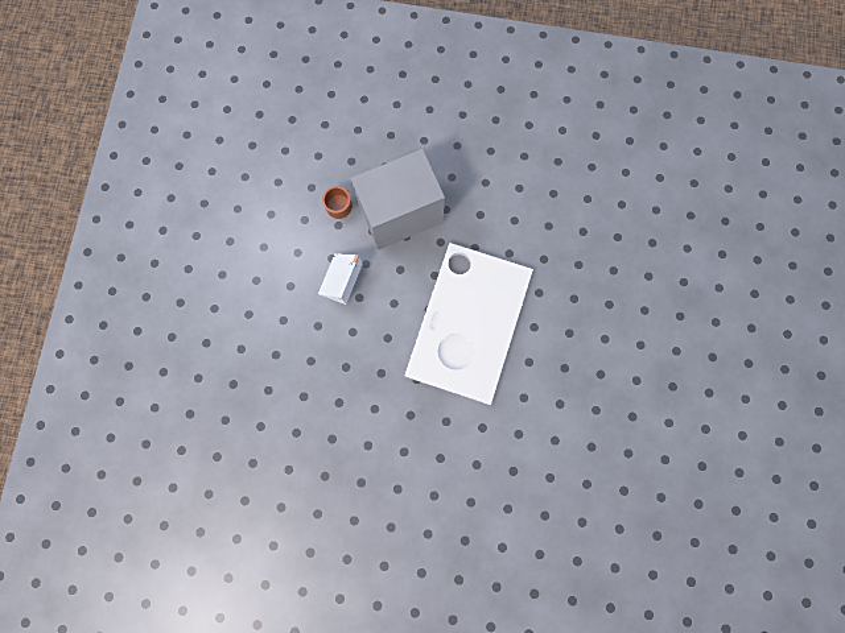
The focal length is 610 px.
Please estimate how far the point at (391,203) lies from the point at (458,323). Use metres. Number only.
0.148
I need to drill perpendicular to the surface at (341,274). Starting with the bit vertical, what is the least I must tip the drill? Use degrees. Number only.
49
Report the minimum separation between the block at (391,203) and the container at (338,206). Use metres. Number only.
0.007
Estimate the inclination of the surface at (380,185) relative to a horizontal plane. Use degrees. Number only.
0
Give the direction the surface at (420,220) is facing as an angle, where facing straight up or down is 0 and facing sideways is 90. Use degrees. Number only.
90
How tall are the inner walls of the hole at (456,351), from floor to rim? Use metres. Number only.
0.008
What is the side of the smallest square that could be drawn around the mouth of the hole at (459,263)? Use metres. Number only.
0.025
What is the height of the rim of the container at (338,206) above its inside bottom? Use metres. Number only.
0.020
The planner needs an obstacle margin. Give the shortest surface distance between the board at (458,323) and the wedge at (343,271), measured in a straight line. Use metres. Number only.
0.085
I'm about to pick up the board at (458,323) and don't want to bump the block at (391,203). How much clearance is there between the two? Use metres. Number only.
0.026
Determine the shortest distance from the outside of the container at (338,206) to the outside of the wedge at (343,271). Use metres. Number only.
0.041
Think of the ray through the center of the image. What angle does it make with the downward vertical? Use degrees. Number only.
10
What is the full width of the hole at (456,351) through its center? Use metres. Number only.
0.039
